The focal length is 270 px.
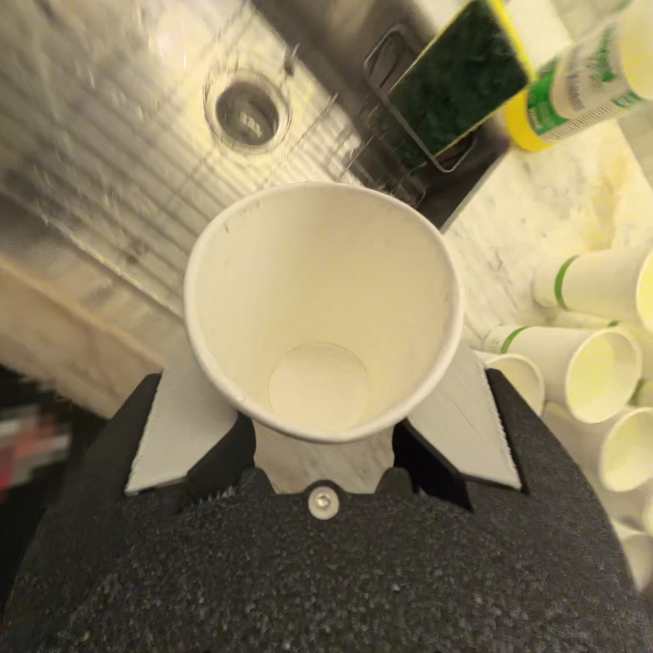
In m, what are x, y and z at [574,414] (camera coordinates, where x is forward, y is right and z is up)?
(0.248, 0.225, -0.079)

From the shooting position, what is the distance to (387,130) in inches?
13.69

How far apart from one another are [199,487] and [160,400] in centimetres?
2.8

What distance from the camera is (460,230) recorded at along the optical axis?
314 mm

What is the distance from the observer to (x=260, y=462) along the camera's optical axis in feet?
0.994

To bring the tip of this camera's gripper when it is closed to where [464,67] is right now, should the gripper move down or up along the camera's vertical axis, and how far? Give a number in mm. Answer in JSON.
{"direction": "up", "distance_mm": 239}

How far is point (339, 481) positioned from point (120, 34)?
0.622m

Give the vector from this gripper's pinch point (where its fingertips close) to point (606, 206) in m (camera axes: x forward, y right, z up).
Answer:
(0.203, 0.364, 0.141)

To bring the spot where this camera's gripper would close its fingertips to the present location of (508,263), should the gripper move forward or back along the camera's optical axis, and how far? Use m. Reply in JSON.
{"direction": "forward", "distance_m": 0.183}

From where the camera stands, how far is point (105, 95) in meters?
0.356

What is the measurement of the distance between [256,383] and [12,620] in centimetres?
8.6

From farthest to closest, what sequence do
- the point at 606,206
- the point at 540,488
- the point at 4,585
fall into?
the point at 606,206 → the point at 4,585 → the point at 540,488

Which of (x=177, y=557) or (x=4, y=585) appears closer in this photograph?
(x=177, y=557)

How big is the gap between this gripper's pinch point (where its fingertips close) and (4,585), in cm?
41.9

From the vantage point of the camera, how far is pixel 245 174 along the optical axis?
41.0 cm

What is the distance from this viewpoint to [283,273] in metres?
0.123

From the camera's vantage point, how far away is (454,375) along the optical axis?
0.086m

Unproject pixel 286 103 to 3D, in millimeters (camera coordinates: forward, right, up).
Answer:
(406, -59, 330)

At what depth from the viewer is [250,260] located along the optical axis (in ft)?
0.350

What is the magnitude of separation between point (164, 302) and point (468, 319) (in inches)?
16.70

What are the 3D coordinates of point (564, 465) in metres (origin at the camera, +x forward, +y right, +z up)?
(0.062, 0.054, -0.032)

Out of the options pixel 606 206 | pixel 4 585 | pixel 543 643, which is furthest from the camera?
pixel 606 206

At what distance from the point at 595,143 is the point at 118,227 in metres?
0.628

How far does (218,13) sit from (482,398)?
557 mm

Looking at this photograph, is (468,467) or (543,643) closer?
(543,643)

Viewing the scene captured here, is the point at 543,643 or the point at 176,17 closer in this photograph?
the point at 543,643

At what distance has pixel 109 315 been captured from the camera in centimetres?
39.3
